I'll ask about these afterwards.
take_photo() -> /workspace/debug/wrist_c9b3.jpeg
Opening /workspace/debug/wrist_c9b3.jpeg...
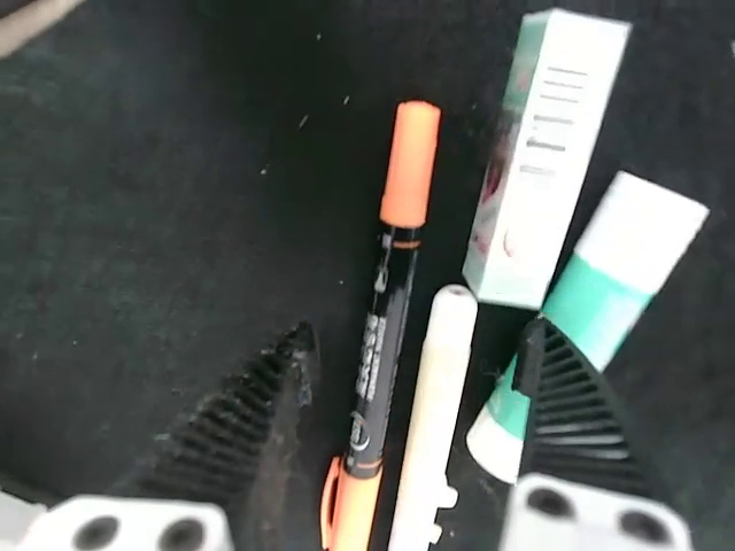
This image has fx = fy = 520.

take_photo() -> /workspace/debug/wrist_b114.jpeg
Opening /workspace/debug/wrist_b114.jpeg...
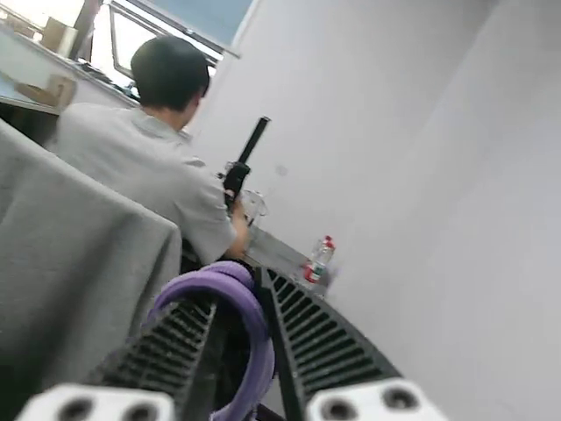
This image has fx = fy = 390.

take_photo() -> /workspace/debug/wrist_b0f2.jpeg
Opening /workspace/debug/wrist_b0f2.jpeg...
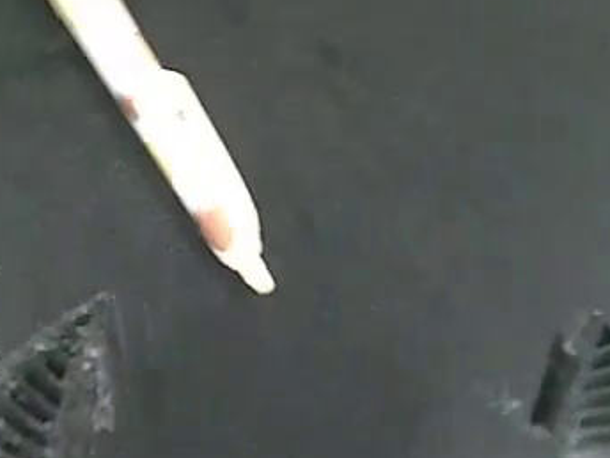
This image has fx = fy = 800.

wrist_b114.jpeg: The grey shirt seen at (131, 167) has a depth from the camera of 95.0 centimetres.
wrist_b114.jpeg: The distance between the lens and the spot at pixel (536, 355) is 80.5 centimetres.
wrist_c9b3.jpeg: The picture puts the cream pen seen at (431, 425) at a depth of 13.8 centimetres.
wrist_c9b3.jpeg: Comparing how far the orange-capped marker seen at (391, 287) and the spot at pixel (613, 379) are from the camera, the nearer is the orange-capped marker seen at (391, 287).
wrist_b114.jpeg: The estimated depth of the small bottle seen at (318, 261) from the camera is 175.3 centimetres.
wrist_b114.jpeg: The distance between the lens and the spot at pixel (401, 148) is 187.9 centimetres.
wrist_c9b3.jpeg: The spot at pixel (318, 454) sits 15.0 centimetres from the camera.
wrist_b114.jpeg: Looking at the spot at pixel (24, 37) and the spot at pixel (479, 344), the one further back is the spot at pixel (24, 37).
